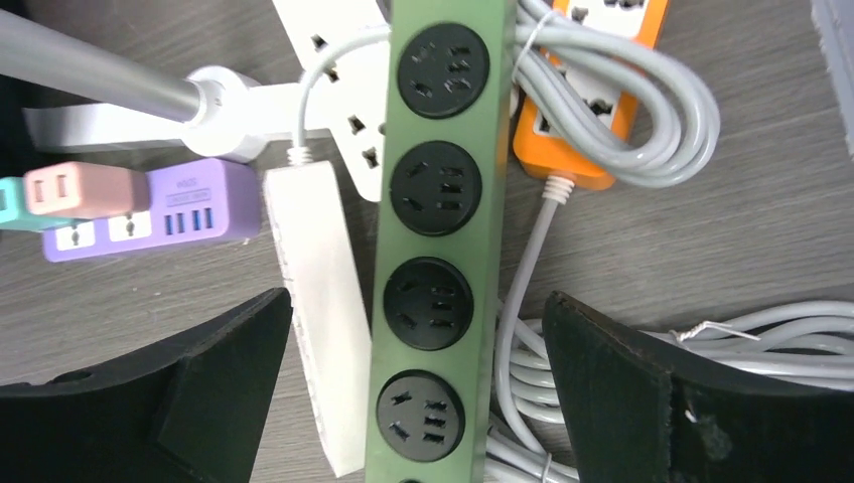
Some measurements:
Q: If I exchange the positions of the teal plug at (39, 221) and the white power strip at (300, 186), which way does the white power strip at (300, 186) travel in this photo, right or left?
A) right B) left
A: B) left
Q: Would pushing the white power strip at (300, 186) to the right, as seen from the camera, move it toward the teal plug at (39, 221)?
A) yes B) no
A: B) no
